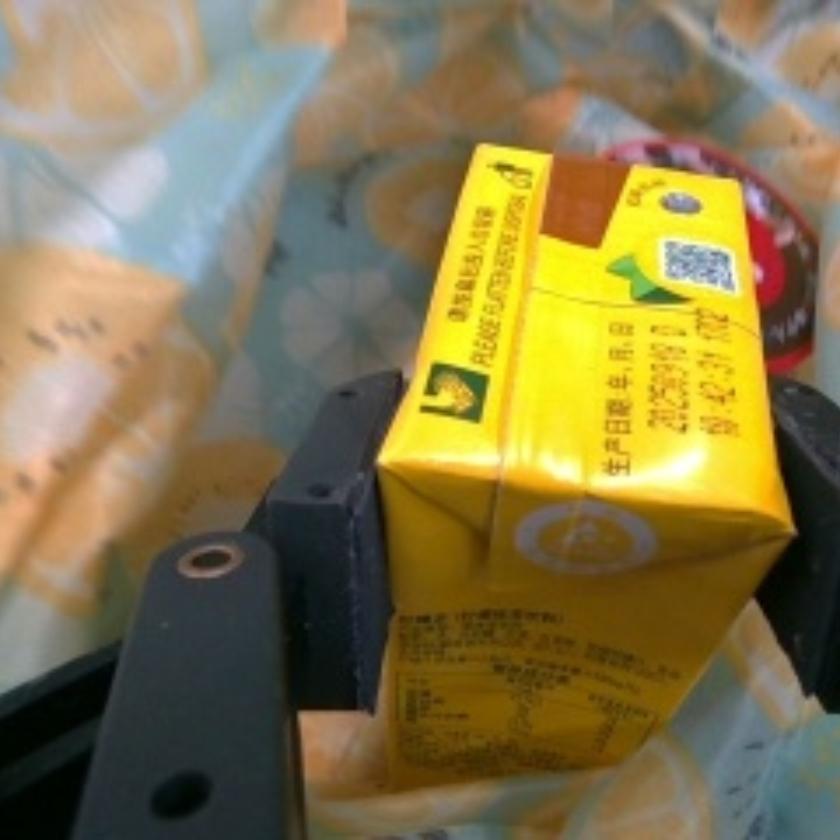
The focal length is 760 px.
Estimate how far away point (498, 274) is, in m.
0.088
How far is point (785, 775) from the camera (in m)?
0.114
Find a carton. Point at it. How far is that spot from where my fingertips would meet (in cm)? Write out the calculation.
Where the fingertips would meet: at (558, 434), depth ≈ 11.2 cm
Carton: at (589, 316), depth ≈ 8.4 cm
Ahead = object depth - fingertip depth = 8.4 - 11.2 = -2.8 cm
Right of the fingertips ≈ 0.1 cm
Down from the fingertips ≈ -1.3 cm
Distance = √(ahead² + right² + down²) = √((-2.8)² + 0.1² + (-1.3)²) = 3.1 cm
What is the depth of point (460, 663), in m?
0.092
